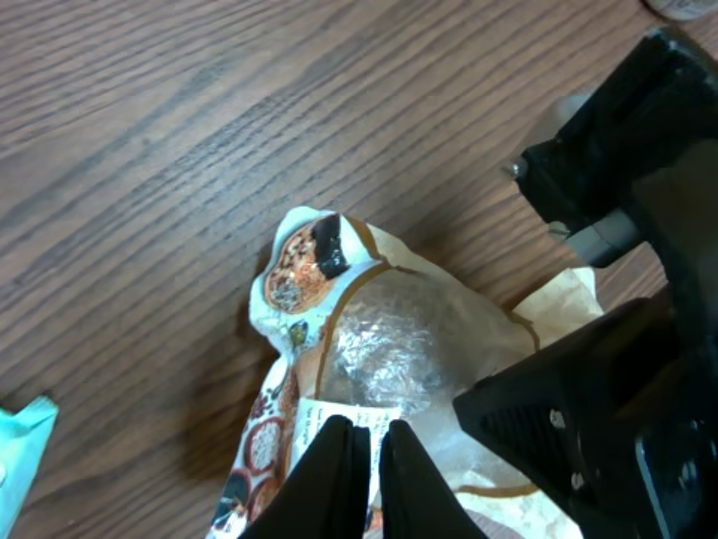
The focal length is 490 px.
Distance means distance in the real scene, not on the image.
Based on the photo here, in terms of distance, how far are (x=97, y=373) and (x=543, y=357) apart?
0.175 m

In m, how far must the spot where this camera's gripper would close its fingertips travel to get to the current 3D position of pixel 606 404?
0.063

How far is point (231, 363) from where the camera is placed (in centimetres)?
21.7

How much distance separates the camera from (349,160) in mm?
235

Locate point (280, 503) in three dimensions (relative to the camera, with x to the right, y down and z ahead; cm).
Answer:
(-1.0, 3.0, 6.2)

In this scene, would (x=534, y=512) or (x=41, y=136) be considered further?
(x=534, y=512)

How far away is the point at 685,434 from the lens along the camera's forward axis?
0.098m

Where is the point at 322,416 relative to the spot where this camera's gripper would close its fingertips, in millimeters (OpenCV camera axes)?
(-14, 20, 81)

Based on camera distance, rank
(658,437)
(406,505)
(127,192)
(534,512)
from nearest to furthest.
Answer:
(406,505) < (658,437) < (127,192) < (534,512)

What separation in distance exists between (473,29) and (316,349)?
19.1 cm

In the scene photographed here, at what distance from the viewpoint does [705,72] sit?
111 mm

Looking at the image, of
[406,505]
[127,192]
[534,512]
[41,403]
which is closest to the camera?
[406,505]

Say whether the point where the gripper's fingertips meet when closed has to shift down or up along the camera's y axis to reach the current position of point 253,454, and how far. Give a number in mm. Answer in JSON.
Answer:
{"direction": "down", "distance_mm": 33}

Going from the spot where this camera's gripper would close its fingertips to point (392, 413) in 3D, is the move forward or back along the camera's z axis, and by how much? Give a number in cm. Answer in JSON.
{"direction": "forward", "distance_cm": 8.7}

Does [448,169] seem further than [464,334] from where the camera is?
Yes

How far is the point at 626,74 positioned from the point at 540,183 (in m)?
0.034

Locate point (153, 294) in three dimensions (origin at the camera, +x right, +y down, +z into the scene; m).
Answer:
(-0.088, 0.011, 0.209)

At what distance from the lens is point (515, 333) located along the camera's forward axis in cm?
20.5

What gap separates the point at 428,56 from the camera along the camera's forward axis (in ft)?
0.814

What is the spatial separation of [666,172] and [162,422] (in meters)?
0.204

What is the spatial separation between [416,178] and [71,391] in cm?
18.1

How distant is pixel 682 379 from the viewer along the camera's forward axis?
0.102m

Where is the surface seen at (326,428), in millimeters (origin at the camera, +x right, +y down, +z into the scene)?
(-6, 28, 86)

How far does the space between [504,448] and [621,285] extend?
16.2 centimetres

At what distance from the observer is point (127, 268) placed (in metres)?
0.207

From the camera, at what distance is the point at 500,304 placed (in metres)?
0.256

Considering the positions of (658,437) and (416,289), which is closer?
(658,437)
